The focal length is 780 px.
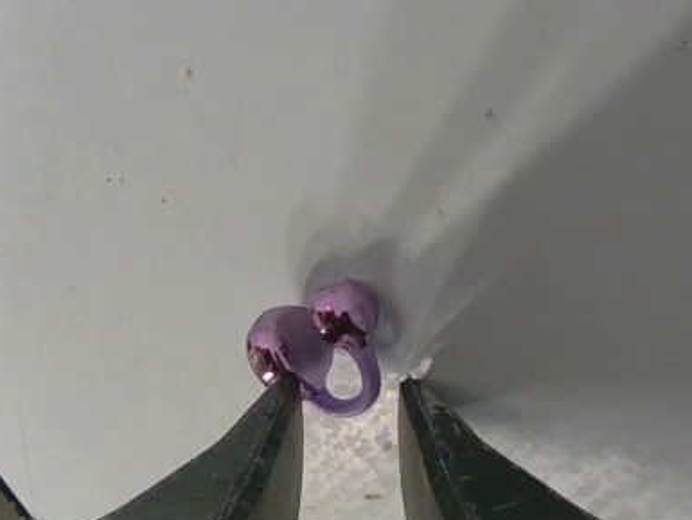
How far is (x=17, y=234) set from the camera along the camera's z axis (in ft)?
0.77

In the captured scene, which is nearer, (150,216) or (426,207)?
(426,207)

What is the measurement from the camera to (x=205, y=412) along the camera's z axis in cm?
20.4

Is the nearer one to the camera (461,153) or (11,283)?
(461,153)

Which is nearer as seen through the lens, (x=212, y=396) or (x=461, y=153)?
(x=461, y=153)

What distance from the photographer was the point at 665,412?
0.12m

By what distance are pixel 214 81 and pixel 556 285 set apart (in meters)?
0.08

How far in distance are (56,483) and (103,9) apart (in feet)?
0.68

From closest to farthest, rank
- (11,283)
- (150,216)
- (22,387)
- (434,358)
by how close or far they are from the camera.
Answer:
(434,358) < (150,216) < (11,283) < (22,387)

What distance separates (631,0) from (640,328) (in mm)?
46

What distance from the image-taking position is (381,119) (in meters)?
0.13

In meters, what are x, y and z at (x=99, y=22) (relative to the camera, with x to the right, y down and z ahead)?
(-0.052, -0.050, 0.166)

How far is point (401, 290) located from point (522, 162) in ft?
0.12

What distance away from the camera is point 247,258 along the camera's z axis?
0.17 metres

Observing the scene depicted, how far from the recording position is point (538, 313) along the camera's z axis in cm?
12.3

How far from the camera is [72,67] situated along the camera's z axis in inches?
7.09

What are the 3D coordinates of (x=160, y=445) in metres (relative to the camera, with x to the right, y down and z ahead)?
(-0.056, 0.056, 0.230)

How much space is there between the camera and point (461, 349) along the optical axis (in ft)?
0.45

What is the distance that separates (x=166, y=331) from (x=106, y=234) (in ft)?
0.10

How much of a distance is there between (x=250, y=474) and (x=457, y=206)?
0.184 feet

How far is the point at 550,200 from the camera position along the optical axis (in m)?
0.11

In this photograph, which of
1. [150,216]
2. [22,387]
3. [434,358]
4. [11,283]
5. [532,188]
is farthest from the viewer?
[22,387]

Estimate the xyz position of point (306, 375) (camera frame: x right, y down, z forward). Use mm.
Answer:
(-8, 22, 148)
